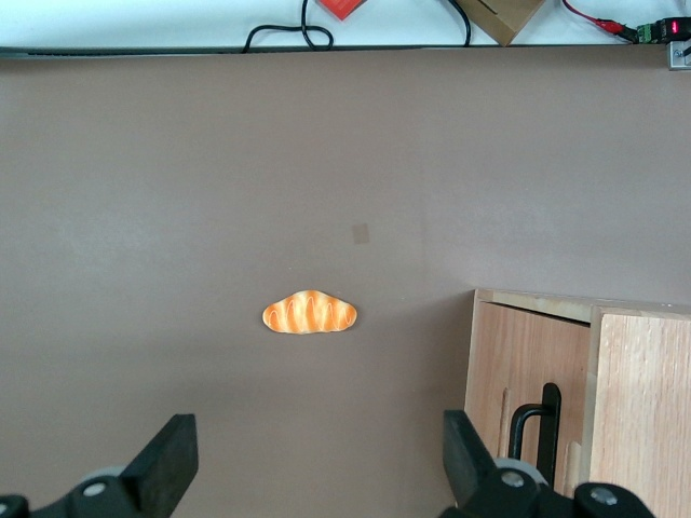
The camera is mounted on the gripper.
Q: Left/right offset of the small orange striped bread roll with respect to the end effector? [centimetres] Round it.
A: left by 4
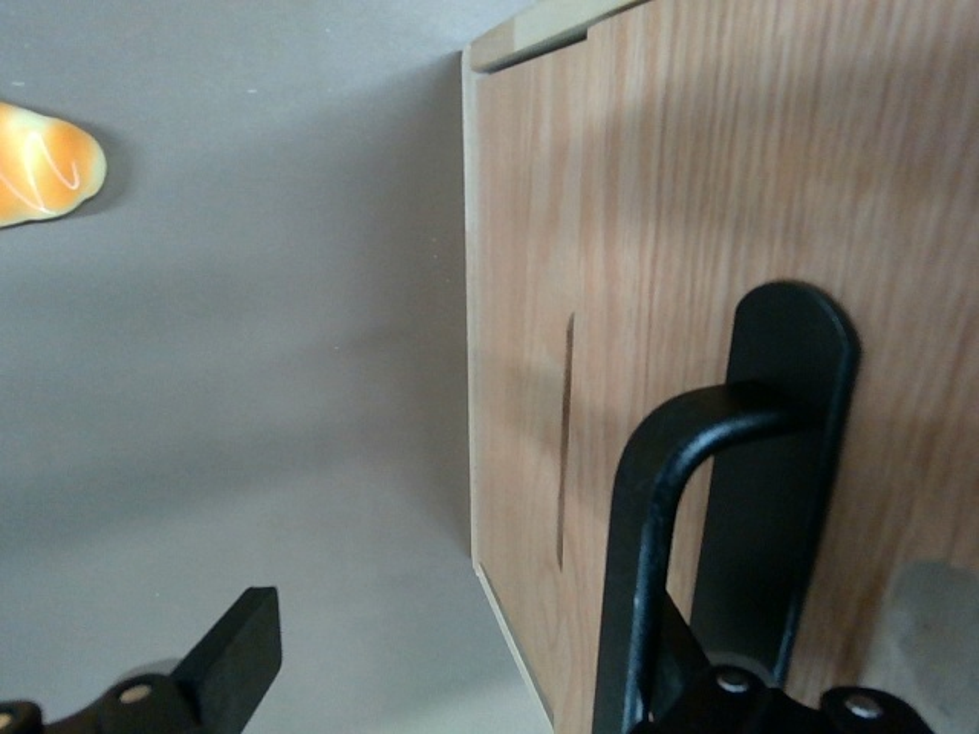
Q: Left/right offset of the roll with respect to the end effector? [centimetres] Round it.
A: left by 18
